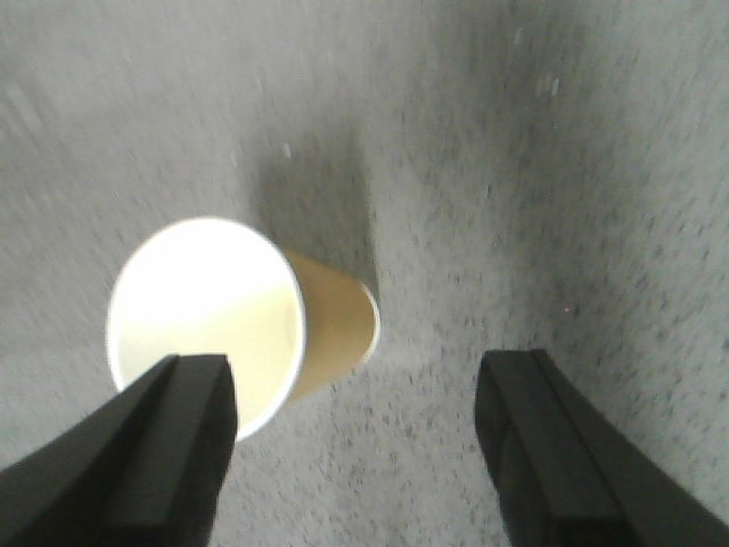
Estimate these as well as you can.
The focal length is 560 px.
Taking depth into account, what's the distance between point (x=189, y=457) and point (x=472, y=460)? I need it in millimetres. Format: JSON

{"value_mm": 248}

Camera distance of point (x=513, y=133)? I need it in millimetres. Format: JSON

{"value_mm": 316}

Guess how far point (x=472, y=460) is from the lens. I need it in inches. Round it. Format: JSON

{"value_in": 12}

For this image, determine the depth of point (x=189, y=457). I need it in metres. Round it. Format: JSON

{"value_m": 0.08}

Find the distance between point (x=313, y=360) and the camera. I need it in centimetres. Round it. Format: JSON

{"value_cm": 22}

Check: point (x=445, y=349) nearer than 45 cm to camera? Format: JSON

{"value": true}

